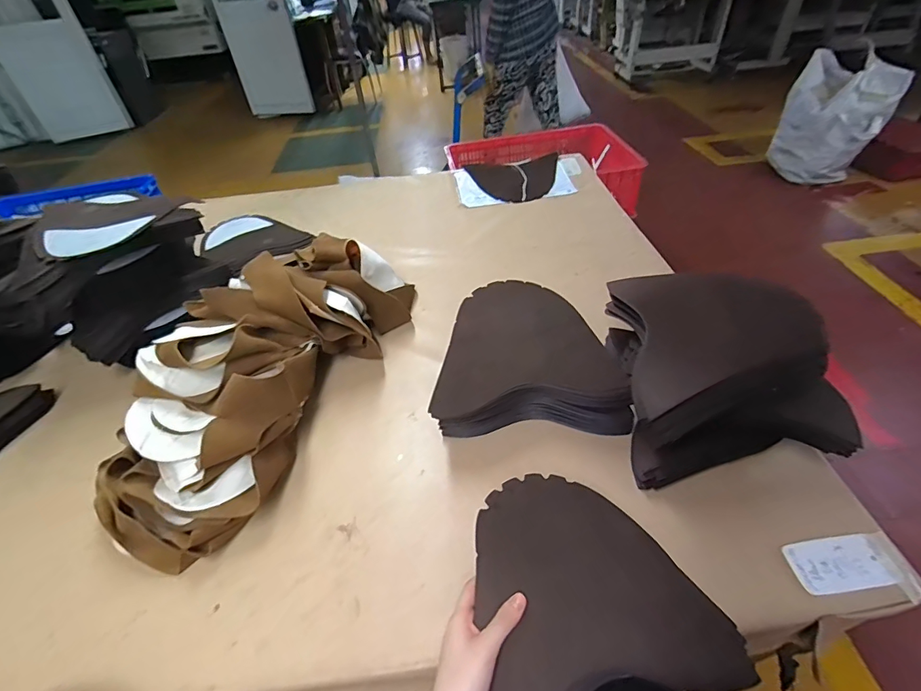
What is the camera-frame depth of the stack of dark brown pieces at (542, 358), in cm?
63.5
